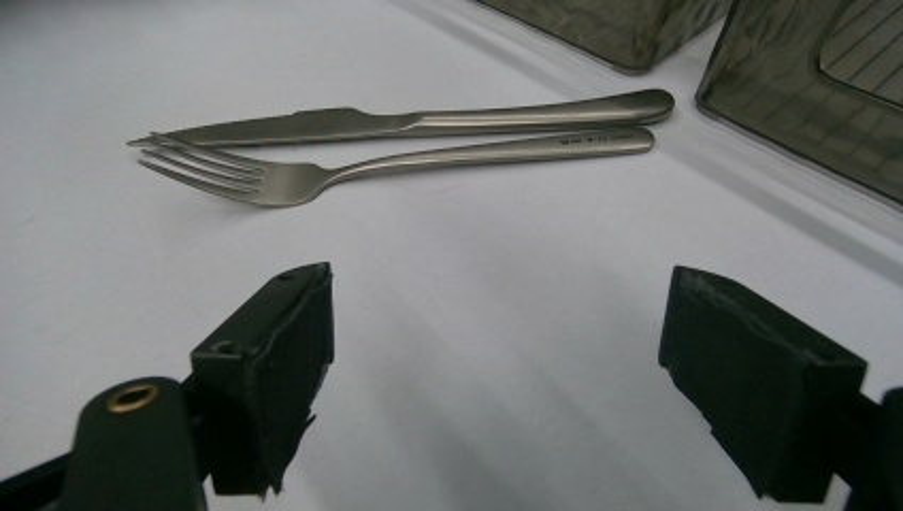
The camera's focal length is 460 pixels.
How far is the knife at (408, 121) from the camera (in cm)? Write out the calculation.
Actual size ~ 21.6 cm
Endpoints: (171, 136), (673, 106)
Apparent size = sqrt((673 - 171)**2 + (136 - 106)**2) = 503 px
Depth = focal length * actual size / apparent size = 460 * 21.6 / 503 = 19.8 cm
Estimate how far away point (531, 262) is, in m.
0.155
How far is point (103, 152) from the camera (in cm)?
20.7
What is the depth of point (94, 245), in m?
0.175
